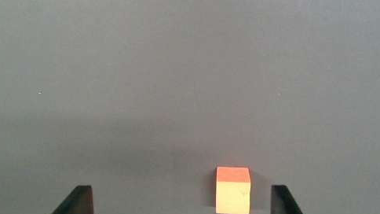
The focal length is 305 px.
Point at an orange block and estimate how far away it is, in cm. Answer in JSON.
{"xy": [232, 190], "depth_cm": 54.2}
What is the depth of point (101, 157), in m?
0.61
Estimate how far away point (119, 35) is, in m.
0.57
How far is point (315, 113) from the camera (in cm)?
56.3
